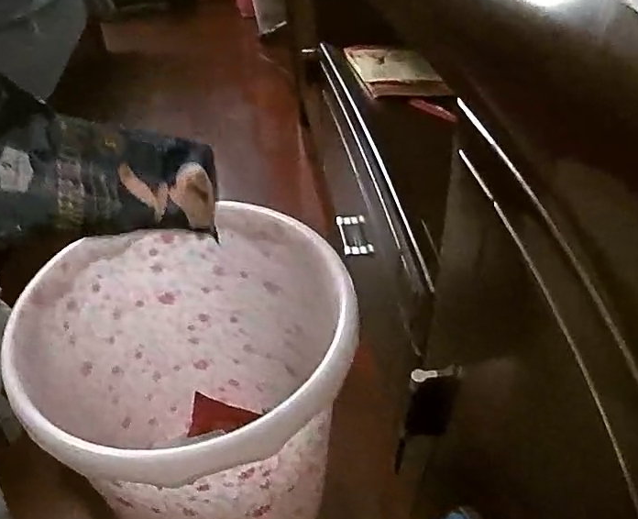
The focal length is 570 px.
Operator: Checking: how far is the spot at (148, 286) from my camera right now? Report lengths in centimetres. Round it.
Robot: ~43 centimetres
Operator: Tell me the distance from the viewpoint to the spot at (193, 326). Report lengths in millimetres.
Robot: ~469 millimetres
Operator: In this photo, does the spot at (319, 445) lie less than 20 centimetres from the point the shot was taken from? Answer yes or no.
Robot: no
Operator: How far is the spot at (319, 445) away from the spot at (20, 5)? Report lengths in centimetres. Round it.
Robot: ~128 centimetres
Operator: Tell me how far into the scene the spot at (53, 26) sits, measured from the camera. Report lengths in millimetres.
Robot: ~1402 millimetres
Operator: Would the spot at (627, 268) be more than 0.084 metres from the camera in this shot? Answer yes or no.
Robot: yes
